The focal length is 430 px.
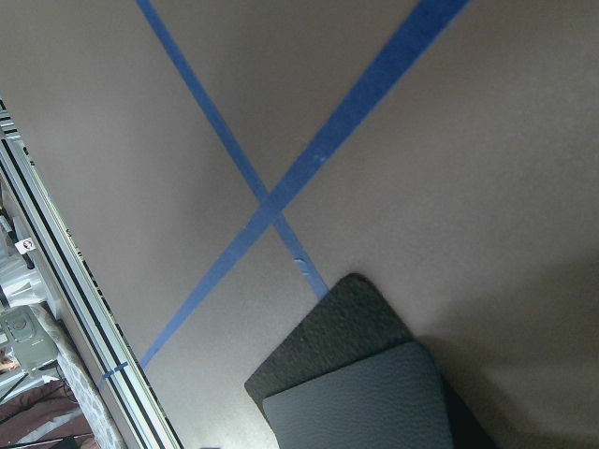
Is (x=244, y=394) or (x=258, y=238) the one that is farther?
(x=244, y=394)

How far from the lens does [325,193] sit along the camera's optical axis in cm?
16.4

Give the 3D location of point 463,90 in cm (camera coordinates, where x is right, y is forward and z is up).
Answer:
(4.2, 11.1, 3.4)

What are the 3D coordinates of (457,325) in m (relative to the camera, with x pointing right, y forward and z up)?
(0.051, 0.139, -0.033)

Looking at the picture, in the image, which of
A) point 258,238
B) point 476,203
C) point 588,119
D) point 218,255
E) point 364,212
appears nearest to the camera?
point 588,119

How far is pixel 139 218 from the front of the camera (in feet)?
1.083

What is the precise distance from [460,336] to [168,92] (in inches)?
7.25

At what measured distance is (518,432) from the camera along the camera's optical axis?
0.136 m

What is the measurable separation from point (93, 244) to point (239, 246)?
311mm

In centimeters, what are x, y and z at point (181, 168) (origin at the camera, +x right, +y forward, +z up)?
(-6.8, 24.9, 3.1)

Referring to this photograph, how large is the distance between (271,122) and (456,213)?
8.3 cm

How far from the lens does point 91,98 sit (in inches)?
12.58

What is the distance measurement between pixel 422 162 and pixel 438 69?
0.026 meters

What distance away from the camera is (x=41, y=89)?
413 mm

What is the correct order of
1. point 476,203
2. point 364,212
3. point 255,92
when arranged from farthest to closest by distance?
1. point 255,92
2. point 364,212
3. point 476,203

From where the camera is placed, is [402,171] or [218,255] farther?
[218,255]

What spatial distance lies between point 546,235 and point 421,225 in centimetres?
3.6

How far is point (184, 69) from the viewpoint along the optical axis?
0.684 feet

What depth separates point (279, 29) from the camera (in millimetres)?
152

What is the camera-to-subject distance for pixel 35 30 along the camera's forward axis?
0.366 m

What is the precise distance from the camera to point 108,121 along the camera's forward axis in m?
0.309

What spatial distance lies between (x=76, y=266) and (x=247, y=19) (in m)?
1.082

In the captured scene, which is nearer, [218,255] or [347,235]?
[347,235]
